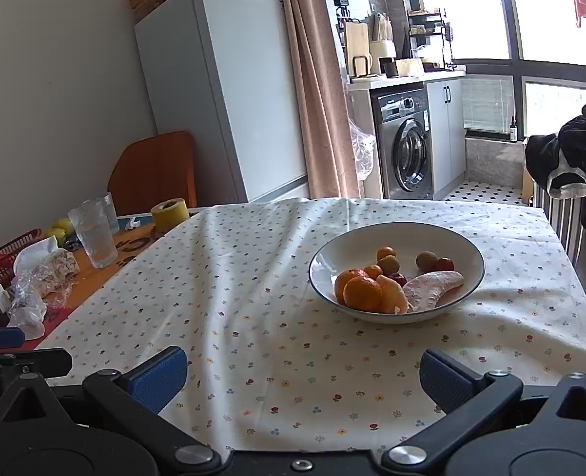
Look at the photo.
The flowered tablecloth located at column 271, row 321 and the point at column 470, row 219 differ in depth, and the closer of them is the flowered tablecloth located at column 271, row 321.
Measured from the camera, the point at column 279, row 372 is 34 cm away.
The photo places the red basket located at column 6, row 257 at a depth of 65 cm.
